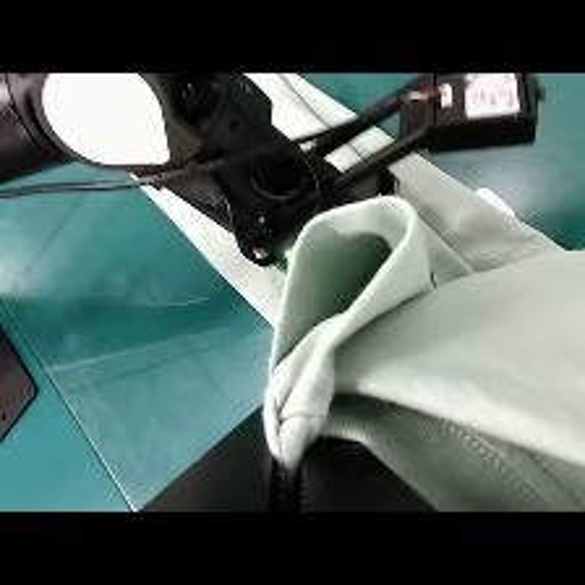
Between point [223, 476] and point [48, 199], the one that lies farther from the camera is point [48, 199].
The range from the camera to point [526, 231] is 385 millimetres.
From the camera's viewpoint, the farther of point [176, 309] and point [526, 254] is point [176, 309].
